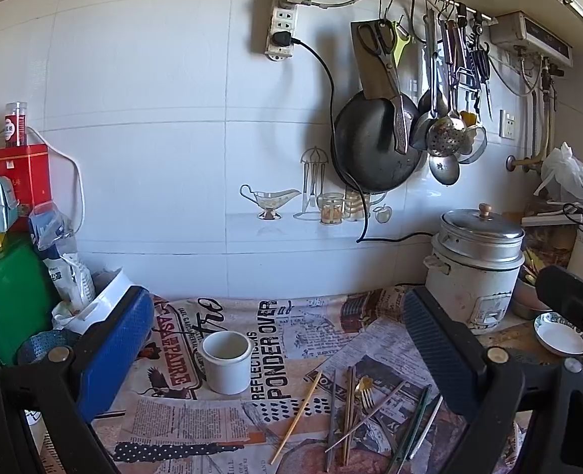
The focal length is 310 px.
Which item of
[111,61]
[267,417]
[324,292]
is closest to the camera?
[267,417]

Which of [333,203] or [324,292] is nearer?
[333,203]

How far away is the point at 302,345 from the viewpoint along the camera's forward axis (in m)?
0.660

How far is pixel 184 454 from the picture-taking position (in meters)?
0.368

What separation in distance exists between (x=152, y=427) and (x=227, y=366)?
0.175m

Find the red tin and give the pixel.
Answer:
(22, 176)

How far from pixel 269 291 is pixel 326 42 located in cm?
60.2

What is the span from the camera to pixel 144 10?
475mm

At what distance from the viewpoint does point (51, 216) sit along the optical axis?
0.475m

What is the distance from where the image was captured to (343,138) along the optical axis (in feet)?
1.977

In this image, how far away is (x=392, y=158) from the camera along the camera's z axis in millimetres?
630

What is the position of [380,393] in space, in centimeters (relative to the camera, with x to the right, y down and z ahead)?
(16.8, 30.1, 51.6)

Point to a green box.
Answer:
(2,296)

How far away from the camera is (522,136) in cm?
78.0

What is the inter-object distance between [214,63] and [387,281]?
2.290 feet

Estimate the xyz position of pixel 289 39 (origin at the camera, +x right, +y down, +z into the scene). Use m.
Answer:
(0.000, -0.392, 0.528)

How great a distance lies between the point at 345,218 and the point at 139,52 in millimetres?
609

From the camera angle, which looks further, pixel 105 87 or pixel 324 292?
pixel 324 292

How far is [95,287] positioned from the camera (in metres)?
0.572
